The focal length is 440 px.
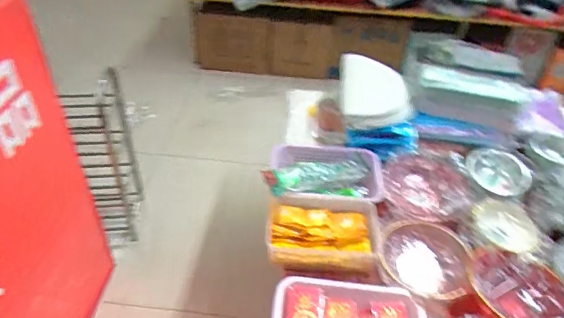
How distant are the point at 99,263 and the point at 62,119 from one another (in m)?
0.55

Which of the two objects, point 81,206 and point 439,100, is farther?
point 81,206

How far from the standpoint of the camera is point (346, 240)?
1106mm

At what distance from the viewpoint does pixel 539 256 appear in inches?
44.36

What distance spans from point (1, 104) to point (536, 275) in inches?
52.93

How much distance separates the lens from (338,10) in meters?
2.77

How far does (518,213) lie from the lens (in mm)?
1282

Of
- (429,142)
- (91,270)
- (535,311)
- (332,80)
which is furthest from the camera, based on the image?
(332,80)

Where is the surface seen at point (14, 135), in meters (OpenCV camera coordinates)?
(-0.676, -0.060, 1.119)

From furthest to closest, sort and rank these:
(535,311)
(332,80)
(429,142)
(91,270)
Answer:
(332,80) → (91,270) → (429,142) → (535,311)

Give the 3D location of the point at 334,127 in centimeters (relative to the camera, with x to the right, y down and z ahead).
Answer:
(18.0, -10.7, 152.6)

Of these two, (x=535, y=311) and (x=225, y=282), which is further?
(x=225, y=282)

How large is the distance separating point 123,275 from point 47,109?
74.2 centimetres

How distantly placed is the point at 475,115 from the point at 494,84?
0.11 metres

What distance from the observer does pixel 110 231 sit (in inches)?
67.99

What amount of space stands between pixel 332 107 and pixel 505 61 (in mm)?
601

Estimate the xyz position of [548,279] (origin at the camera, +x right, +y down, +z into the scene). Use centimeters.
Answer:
(62.0, 28.1, 103.1)

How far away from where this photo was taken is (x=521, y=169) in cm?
134.1

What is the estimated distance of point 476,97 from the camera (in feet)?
4.69

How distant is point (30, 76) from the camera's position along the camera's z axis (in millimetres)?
1206

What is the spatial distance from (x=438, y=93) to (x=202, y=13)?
1718 millimetres

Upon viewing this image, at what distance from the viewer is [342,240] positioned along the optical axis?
110.9 centimetres

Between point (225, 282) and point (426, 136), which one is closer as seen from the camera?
point (426, 136)
